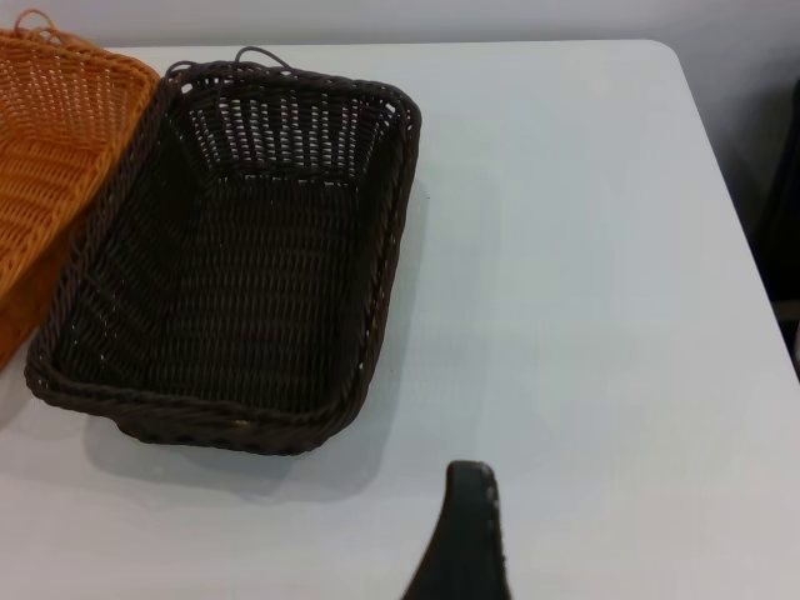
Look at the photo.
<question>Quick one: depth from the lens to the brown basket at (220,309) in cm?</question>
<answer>Approximately 57.0 cm</answer>
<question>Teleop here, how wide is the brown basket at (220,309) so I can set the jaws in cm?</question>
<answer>Approximately 21.1 cm</answer>
